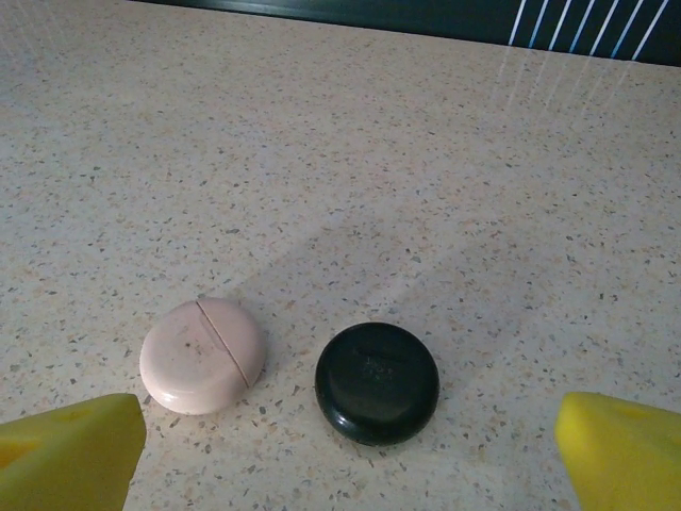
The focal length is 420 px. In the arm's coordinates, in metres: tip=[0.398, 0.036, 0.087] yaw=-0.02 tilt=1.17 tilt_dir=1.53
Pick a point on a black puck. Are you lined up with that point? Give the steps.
Black puck: pixel (377, 381)
Where the gripper would land if lowered vertically: (339, 492)
Error right in the image ~ 0.013 m
Error up in the image ~ 0.033 m
Image right, in the arm's axes = (cos(yaw), sin(yaw)) = (cos(-0.02), sin(-0.02)) = (1.000, -0.020)
Image up, in the arm's axes = (-sin(yaw), cos(yaw)) = (0.020, 1.000)
Move = error right * image right + error up * image up = 0.013 * (1.000, -0.020) + 0.033 * (0.020, 1.000) = (0.014, 0.033) m
Target = tip + move = (0.398, 0.036) + (0.014, 0.033) = (0.412, 0.069) m
Distance to move = sqrt(0.014**2 + 0.033**2) = 0.036 m
Lined up (within 0.02 m)? 0.036 >= 0.02, so no
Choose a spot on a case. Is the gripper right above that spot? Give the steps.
Case: pixel (202, 355)
Where the gripper would land if lowered vertically: (339, 492)
Error right in the image ~ -0.054 m
Error up in the image ~ 0.044 m
Image right, in the arm's axes = (cos(yaw), sin(yaw)) = (cos(-0.02), sin(-0.02)) = (1.000, -0.020)
Image up, in the arm's axes = (-sin(yaw), cos(yaw)) = (0.020, 1.000)
Move = error right * image right + error up * image up = -0.054 * (1.000, -0.020) + 0.044 * (0.020, 1.000) = (-0.053, 0.045) m
Target = tip + move = (0.398, 0.036) + (-0.053, 0.045) = (0.345, 0.081) m
Distance to move = sqrt((-0.053)**2 + 0.045**2) = 0.070 m
Lined up (within 0.02 m)? 0.070 >= 0.02, so no
